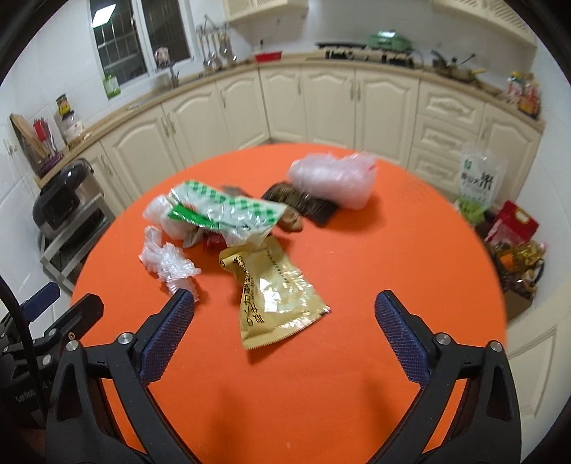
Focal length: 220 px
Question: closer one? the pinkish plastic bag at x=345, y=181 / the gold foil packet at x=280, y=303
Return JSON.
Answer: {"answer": "gold foil packet"}

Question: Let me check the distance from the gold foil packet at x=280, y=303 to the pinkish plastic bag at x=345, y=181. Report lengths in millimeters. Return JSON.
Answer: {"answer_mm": 136}

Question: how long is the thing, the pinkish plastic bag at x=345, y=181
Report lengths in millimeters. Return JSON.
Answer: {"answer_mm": 96}

